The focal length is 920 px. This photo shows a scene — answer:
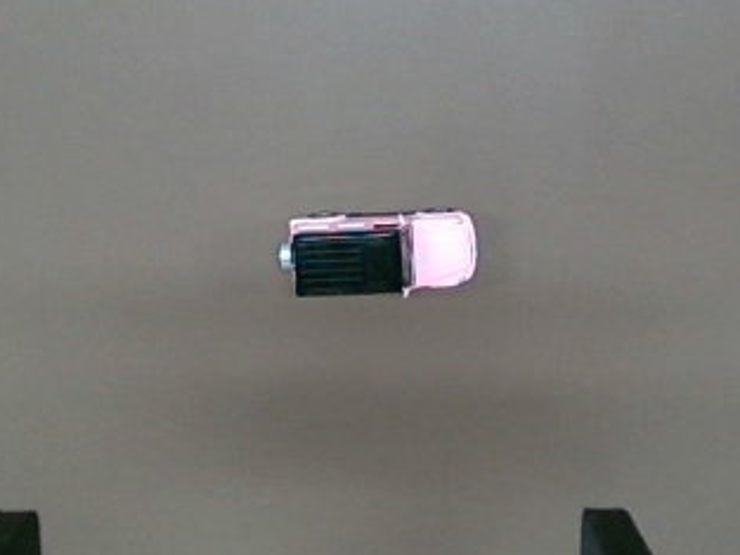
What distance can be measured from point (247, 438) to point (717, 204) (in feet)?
1.215

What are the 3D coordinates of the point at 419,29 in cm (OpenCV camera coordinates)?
(3.3, -16.8, 60.5)

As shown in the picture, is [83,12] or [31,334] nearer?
[83,12]

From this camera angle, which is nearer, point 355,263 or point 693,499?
point 355,263

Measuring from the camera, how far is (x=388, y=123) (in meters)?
0.623

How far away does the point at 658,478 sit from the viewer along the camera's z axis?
2.206ft

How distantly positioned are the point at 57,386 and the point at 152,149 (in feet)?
0.616

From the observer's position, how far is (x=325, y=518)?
691 millimetres

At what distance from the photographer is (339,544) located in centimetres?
69.4

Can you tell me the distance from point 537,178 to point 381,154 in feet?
0.356

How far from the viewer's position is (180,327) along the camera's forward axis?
26.06 inches

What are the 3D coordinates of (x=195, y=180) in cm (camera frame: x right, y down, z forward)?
(-12.2, -6.9, 63.7)

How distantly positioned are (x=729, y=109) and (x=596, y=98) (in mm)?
90

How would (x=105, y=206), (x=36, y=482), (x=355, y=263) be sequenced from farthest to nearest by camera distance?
(x=36, y=482)
(x=105, y=206)
(x=355, y=263)

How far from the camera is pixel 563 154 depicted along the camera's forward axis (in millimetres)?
622

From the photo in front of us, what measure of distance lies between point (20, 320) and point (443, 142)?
1.077ft

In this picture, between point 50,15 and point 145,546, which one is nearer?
point 50,15

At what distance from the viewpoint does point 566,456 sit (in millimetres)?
672

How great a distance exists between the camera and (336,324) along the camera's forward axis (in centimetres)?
65.8

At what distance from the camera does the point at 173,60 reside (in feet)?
2.025

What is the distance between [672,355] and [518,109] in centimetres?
20.5

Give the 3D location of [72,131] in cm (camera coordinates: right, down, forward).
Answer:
(-20.8, -10.3, 63.1)

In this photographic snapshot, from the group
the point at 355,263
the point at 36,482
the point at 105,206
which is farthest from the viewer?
the point at 36,482
